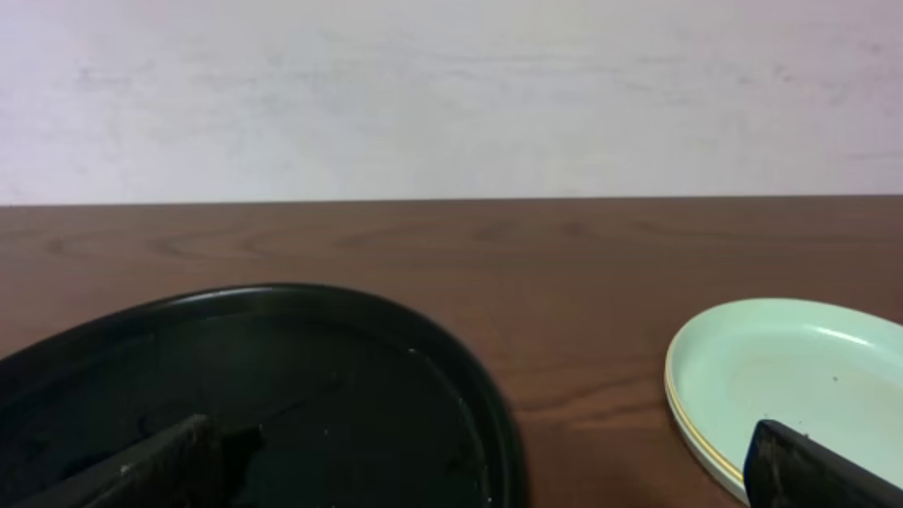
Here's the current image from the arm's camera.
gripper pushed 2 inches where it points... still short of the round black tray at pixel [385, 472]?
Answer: yes
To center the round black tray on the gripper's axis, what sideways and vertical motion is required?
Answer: 2.0 inches left and 6.1 inches down
